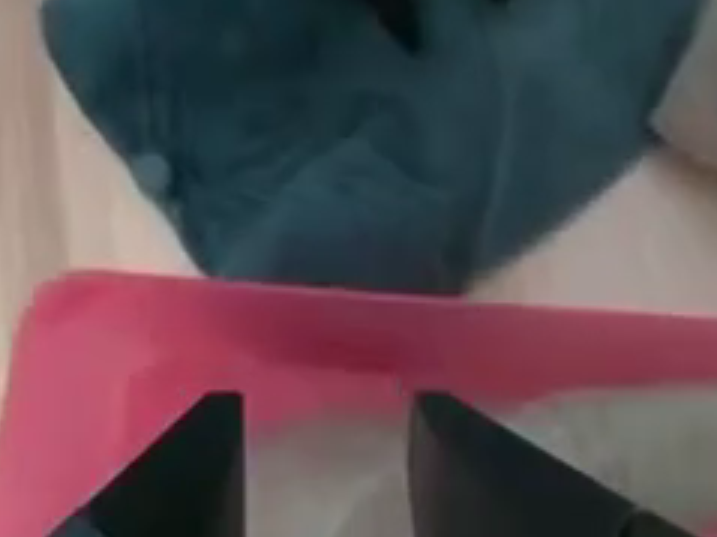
Q: Determine whether the spot at 475,496 is located at a distance greater than 2 inches from the camera.
[A] Yes [B] No
A: [A]
Q: Determine whether the spot at 379,490 is located at a distance greater than 17 inches from the camera.
[A] Yes [B] No
A: [B]
Q: Determine whether the spot at 268,409 is located at a distance greater than 18 inches from the camera.
[A] No [B] Yes
A: [A]
Q: Determine whether the spot at 130,133 is located at a distance greater than 20 inches from the camera.
[A] Yes [B] No
A: [B]
Q: Determine whether the spot at 676,55 is located at a distance greater than 9 inches from the camera.
[A] No [B] Yes
A: [B]
Q: Determine whether the spot at 31,133 is located at a distance greater than 10 inches from the camera.
[A] Yes [B] No
A: [A]
